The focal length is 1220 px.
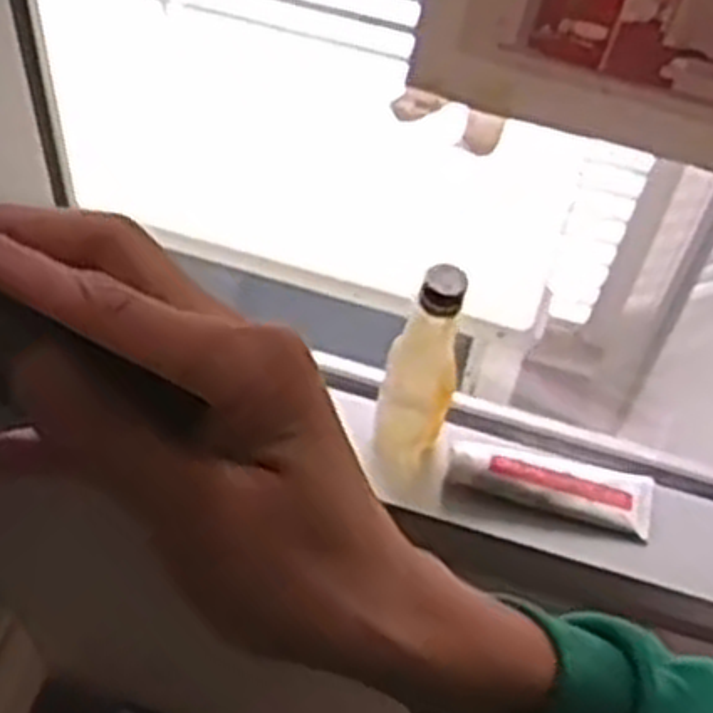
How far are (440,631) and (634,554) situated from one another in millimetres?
682

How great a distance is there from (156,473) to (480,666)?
0.102 m

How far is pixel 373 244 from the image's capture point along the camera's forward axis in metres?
2.357

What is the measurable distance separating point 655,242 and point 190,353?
1.957m

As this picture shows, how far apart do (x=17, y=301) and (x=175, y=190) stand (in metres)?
2.078

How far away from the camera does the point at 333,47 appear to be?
6.905 feet

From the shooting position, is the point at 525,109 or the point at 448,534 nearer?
the point at 525,109

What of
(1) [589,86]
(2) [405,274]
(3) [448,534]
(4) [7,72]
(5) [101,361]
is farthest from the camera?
(2) [405,274]

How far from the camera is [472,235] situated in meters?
2.294

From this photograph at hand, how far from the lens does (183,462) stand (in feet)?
0.915

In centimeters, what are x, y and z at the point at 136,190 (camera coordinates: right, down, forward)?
(-40.6, -30.3, 227.4)

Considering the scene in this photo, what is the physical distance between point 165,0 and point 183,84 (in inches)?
6.11

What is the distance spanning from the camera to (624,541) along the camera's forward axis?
0.961 metres

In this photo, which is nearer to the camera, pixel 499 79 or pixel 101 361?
pixel 101 361

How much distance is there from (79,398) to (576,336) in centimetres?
212.7

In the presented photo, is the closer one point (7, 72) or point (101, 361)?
point (101, 361)

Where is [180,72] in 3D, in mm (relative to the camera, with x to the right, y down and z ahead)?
(-307, -486, 2163)

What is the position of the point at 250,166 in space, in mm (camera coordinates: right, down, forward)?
(-196, -344, 2286)

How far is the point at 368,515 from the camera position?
0.996ft

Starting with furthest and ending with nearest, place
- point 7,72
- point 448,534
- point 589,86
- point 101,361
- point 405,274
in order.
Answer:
1. point 405,274
2. point 448,534
3. point 7,72
4. point 589,86
5. point 101,361

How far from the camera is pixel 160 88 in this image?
2182 mm

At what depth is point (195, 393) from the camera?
0.913 ft

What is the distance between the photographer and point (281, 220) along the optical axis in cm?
236.3
